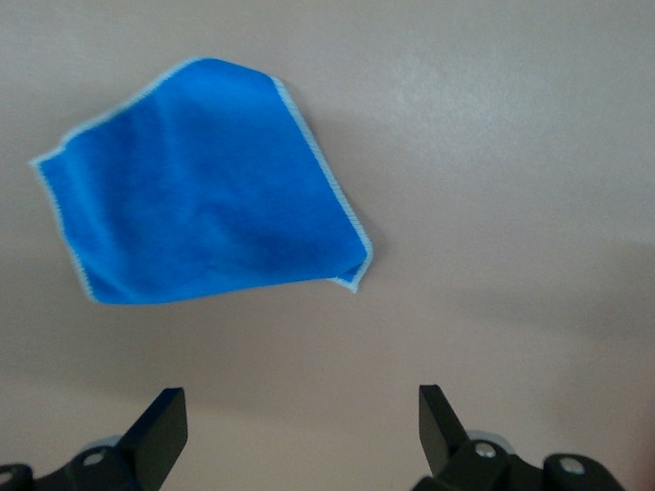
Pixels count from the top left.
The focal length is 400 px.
Should the jaws be shifted right to match up with the blue cloth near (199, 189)? True or false? -> False.
Forward distance along the tool axis, fingertips to the blue cloth, in centimeters? -> 16.6
In the tool frame, where vertically is the blue cloth compared with the gripper's line of pointing, in centimeters? Use signs: + is down. -> -8.7
